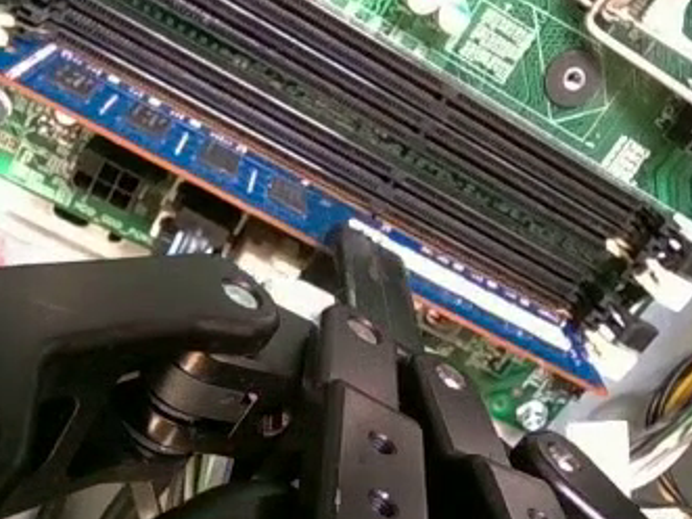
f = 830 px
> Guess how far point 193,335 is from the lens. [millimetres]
100 millimetres.
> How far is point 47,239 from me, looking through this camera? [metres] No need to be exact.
0.20 metres.
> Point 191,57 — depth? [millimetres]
170 millimetres.
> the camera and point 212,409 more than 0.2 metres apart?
No.
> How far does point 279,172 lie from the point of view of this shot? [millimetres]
171 millimetres.
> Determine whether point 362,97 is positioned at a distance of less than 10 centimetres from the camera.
No.
